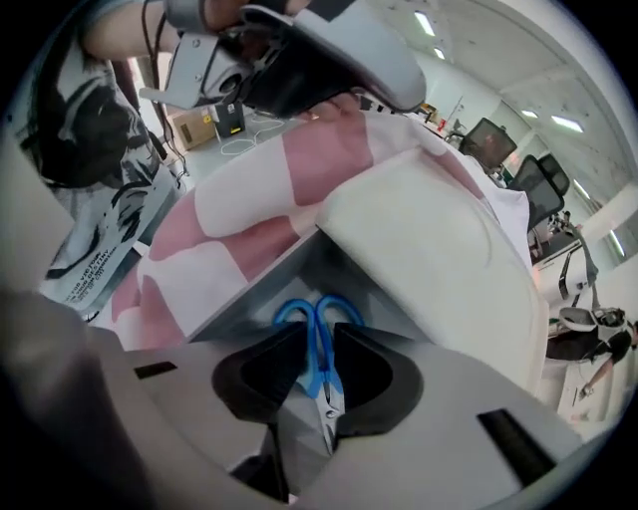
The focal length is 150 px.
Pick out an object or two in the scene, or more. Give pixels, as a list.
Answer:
- blue-handled scissors (321, 324)
- open box (254, 294)

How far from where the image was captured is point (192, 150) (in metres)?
1.379

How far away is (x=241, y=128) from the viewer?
61.94 inches

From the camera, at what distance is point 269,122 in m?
1.745

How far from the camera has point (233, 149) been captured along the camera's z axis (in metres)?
1.362
